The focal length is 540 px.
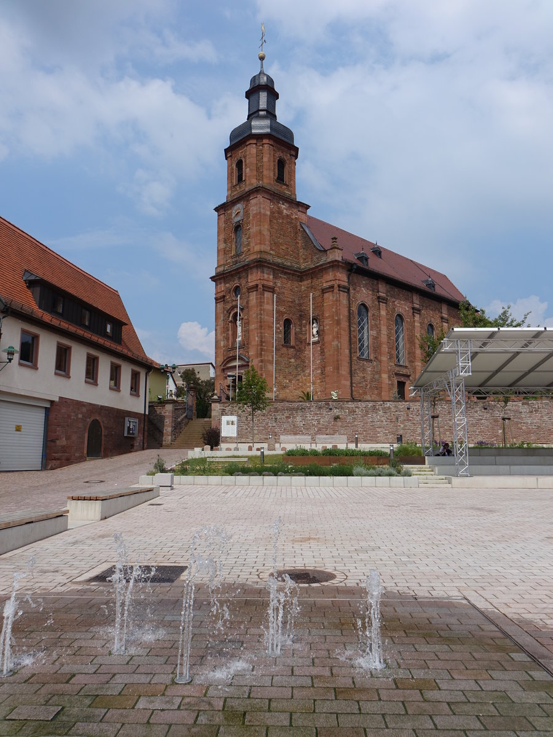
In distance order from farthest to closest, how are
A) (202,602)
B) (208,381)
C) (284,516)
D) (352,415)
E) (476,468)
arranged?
(208,381), (352,415), (476,468), (284,516), (202,602)

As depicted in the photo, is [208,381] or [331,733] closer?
[331,733]

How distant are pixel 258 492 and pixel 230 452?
11973 mm

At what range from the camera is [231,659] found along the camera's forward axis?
3734 mm

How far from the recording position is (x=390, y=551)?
7.44m

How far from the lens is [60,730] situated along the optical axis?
2.78 meters

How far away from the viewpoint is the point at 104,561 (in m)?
6.88

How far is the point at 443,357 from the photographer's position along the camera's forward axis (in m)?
20.9

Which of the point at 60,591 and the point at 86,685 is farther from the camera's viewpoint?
the point at 60,591

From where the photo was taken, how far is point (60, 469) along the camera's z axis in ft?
75.6

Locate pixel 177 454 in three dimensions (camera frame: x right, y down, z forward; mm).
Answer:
(-5269, 4583, 28594)

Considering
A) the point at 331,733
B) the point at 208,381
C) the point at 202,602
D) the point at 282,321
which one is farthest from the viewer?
the point at 208,381

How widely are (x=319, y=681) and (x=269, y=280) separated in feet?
118

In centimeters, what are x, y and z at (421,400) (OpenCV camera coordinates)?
(691, 151, 2562)

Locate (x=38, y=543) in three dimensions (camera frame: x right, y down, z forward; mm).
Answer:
(-3609, 2650, 8164)

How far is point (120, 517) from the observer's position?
432 inches

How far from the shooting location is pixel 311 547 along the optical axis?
7.71 m

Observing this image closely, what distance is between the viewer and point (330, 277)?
38.7 meters

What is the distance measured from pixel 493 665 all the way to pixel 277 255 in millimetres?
37475

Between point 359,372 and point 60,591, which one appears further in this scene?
point 359,372

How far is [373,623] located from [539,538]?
211 inches

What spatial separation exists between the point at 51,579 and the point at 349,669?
12.6 ft

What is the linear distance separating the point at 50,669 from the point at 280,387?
34538mm
